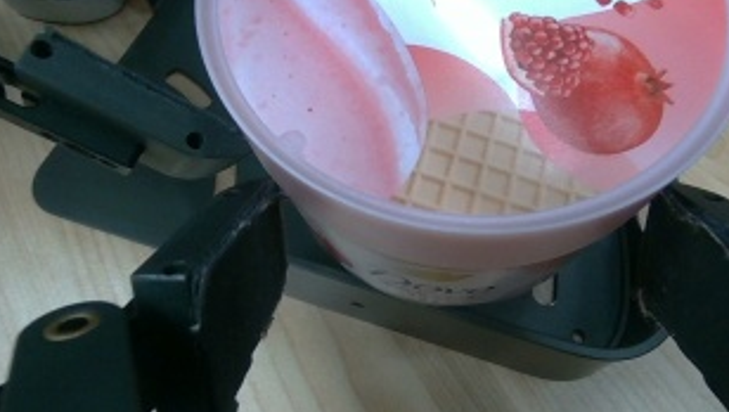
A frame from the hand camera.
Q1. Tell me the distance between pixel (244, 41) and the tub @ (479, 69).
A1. 1.6 inches

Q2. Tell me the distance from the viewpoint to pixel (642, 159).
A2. 2.4 inches

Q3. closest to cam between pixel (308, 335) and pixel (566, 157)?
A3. Pixel (566, 157)

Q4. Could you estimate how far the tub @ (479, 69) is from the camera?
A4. 2.6 inches

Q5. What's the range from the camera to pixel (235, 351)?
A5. 3.0 inches

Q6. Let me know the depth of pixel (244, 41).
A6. 3.3 inches

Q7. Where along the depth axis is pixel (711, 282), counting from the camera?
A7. 2.9 inches

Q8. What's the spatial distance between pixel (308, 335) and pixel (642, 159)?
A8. 5.3 inches

